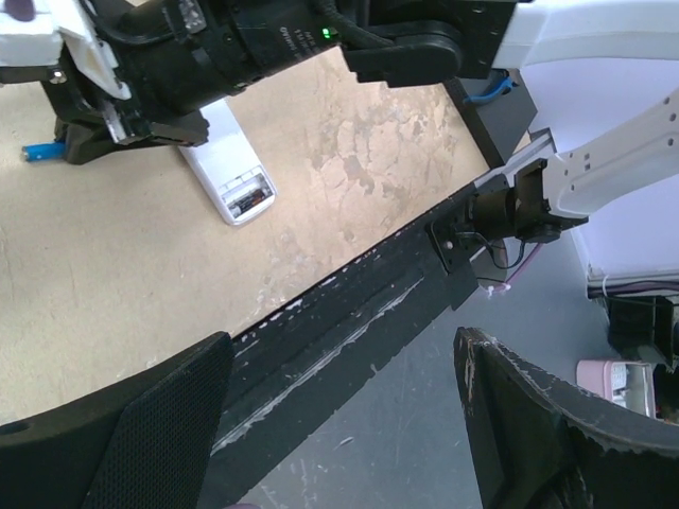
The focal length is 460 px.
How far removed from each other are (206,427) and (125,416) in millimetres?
41

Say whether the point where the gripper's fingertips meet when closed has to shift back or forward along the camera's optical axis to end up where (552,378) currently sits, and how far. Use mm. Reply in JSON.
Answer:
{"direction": "back", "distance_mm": 48}

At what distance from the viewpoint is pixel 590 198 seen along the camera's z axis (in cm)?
42.3

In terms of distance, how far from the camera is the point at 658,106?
336 millimetres

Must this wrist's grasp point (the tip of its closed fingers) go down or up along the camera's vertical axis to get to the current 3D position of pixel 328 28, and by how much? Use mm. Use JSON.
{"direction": "up", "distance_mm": 139}

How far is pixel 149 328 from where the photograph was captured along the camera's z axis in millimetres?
347

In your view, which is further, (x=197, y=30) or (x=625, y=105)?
(x=625, y=105)

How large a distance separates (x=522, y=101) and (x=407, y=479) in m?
0.562

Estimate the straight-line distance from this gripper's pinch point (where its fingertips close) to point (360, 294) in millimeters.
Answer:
326

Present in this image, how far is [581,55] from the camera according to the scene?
0.227 metres

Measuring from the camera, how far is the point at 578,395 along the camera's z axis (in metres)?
0.088

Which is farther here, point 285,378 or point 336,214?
point 336,214

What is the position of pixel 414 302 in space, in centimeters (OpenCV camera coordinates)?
(8.6, 5.5, 51.6)

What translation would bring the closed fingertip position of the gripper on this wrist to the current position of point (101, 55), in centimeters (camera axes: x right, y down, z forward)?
(-10.4, -11.0, 5.2)

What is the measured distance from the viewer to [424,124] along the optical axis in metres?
0.572

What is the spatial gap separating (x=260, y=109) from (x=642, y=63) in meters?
0.575

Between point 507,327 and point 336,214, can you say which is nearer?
point 336,214

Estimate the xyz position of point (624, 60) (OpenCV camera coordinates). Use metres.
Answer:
(0.425, -0.289, 0.646)

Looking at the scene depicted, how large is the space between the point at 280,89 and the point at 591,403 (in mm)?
417

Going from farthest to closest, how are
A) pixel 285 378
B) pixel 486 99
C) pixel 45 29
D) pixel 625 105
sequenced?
pixel 625 105 > pixel 486 99 > pixel 285 378 > pixel 45 29

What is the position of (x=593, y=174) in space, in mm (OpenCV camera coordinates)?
(231, -73, 396)

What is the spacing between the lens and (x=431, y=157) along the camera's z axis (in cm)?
57.4

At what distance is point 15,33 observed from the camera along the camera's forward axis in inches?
6.01

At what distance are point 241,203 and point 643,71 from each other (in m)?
0.626

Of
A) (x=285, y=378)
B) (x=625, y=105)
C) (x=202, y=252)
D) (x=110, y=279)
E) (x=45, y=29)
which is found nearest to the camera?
(x=45, y=29)

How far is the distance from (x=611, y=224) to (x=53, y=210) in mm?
806

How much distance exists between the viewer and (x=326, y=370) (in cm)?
43.2
